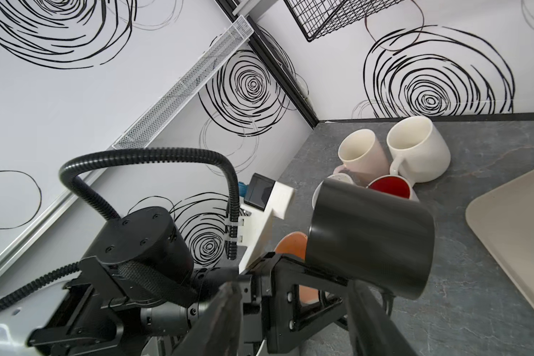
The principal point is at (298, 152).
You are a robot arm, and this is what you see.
Taking the camera as the origin, where is the white mug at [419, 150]? Express it as x, y, z in cm along x forward, y left, z up. (40.8, -21.5, 0.8)
